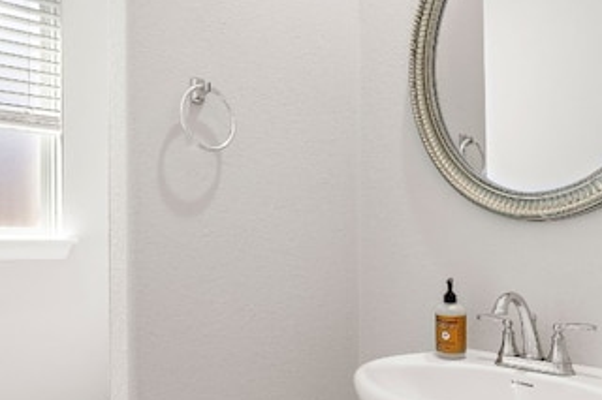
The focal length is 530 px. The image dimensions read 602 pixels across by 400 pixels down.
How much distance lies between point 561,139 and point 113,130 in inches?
37.8

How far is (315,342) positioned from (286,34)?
82cm

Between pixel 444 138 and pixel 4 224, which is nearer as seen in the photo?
pixel 444 138

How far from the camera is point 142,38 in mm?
1124

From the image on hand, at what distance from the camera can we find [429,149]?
143 centimetres

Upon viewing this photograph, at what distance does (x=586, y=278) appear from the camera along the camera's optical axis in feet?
4.00

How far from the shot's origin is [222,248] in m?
1.25

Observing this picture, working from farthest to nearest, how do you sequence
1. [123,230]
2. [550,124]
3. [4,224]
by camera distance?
[4,224] → [550,124] → [123,230]

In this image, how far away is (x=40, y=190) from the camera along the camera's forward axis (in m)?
1.98

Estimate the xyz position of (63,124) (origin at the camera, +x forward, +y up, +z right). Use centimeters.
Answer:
(199, 30, -95)

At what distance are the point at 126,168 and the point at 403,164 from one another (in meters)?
0.77

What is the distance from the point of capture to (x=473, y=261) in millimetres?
1379

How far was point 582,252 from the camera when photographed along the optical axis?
1.23 m

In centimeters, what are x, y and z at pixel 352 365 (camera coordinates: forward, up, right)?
(154, -48, 14)

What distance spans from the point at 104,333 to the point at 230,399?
105 cm

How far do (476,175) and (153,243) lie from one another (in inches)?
30.6

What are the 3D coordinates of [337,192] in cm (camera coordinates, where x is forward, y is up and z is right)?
(155, 2, 9)

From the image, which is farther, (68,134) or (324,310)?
(68,134)

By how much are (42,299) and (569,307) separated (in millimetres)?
1681

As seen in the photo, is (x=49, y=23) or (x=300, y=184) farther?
(x=49, y=23)

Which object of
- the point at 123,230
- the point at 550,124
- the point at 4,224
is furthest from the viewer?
the point at 4,224

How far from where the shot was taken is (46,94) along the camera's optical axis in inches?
77.9

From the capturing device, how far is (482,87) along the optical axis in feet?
4.58
